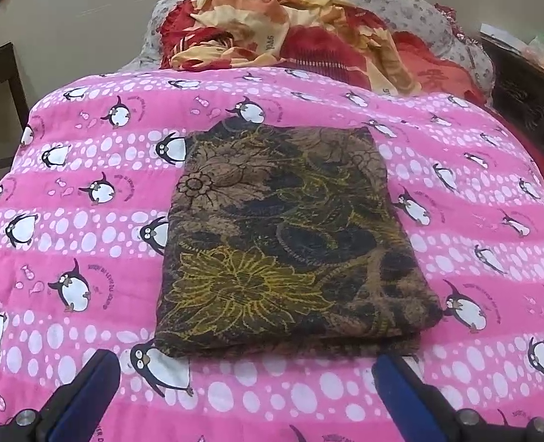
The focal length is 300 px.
**Is the surface at (472, 219) in excess of 33 inches from the lens?**
no

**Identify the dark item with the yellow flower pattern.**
It is a folded piece of cloth.

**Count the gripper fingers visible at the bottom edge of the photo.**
Two

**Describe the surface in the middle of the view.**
It is a bed covered with a pink sheet printed with penguins and white dots.

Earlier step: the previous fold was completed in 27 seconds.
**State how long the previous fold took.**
The previous fold took 27 seconds.

